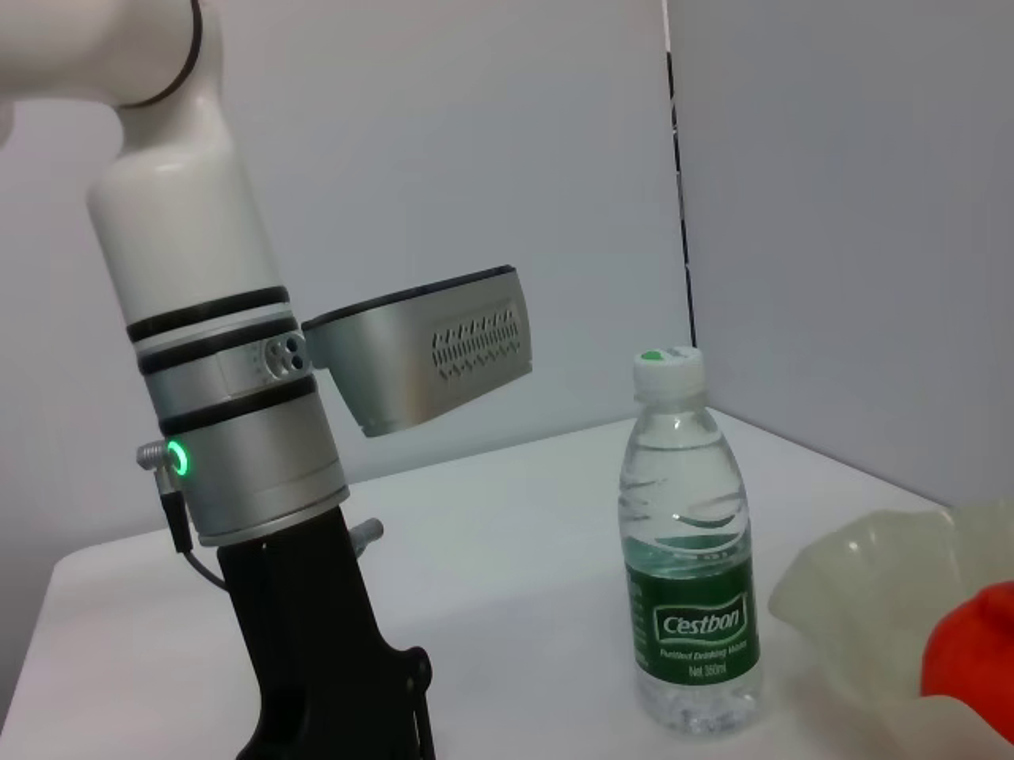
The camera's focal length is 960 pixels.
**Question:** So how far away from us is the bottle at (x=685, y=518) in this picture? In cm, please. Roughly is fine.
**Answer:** about 43 cm

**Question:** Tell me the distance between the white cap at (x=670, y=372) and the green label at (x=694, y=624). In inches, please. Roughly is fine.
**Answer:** about 5 in

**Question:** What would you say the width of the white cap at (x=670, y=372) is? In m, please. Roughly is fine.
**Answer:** about 0.03 m

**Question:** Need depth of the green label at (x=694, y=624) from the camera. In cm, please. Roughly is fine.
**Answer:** about 43 cm

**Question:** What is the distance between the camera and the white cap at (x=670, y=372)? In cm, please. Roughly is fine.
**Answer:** about 42 cm

